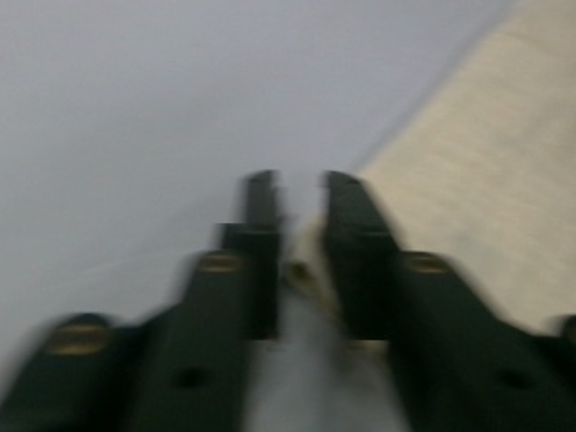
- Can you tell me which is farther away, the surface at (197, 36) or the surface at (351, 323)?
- The surface at (197, 36)
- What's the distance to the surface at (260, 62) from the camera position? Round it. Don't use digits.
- Fifteen centimetres
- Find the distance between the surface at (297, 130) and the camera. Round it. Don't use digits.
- Thirteen centimetres
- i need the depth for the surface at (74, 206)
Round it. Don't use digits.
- Eleven centimetres
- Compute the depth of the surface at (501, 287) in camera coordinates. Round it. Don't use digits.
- Ten centimetres
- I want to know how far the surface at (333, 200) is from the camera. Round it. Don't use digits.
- Nine centimetres
